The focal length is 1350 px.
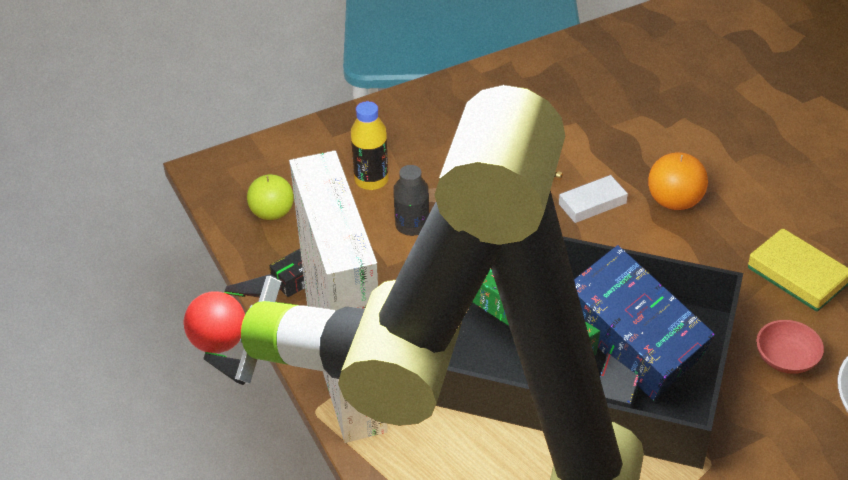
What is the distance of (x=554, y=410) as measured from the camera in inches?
50.99

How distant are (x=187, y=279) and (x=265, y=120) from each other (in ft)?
1.65

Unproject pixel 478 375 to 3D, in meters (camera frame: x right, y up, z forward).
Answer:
(0.065, -0.162, 1.613)

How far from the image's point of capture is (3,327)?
2.63 m

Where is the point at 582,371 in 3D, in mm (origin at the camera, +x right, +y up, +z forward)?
(149, -124, 1269)

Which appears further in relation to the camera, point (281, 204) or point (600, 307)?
point (281, 204)

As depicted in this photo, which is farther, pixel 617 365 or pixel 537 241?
pixel 617 365

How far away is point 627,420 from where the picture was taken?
5.186 ft

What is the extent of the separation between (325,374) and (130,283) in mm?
1118

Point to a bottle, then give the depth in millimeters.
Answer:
(369, 148), 1901 millimeters

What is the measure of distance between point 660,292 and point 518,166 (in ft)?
2.08

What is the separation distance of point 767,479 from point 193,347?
130.5 centimetres

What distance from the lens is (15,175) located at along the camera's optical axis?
9.641 ft

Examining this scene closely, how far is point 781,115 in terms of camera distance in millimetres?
2056

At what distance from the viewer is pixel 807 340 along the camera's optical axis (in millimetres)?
1723

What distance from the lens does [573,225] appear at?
6.224 feet

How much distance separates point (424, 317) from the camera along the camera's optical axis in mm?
1180

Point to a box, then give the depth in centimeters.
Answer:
(593, 198), 190.6 centimeters
